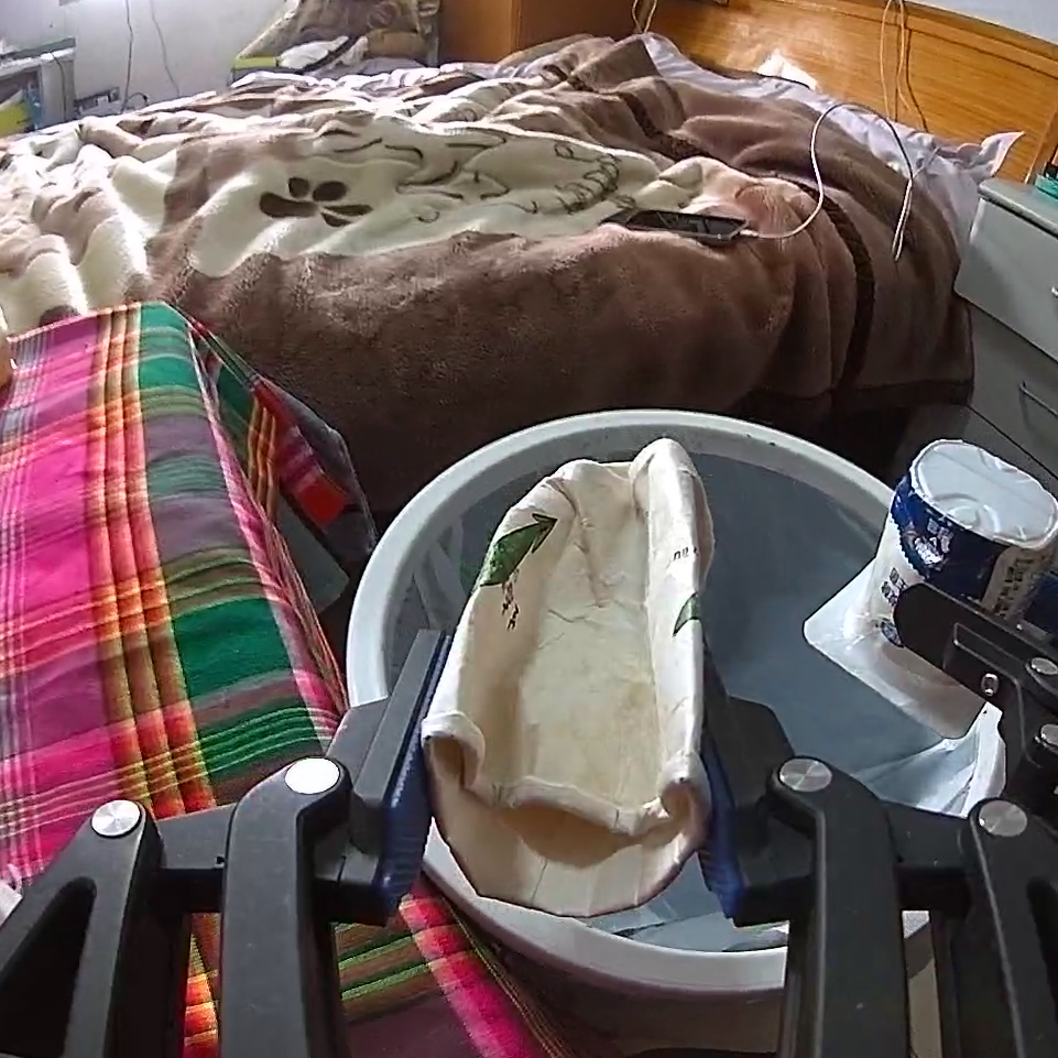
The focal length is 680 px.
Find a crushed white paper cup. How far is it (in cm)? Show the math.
Location: (585, 647)
Edge pixels: (442, 673), (703, 680)
Apparent span = √((703 − 442)² + (680 − 673)²) = 261 px
Real span ≈ 3.8 cm
Distance from the camera = focal length × real span ÷ apparent span = 680 × 3.8 ÷ 261 = 9.9 cm
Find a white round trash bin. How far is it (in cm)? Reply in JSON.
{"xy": [397, 537], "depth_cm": 23.0}
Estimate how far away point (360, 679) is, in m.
0.185
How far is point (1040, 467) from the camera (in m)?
0.703
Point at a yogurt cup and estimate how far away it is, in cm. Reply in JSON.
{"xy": [970, 537], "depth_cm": 13.9}
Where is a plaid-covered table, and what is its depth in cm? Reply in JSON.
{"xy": [100, 537], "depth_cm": 21.5}
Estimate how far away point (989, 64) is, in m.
0.869
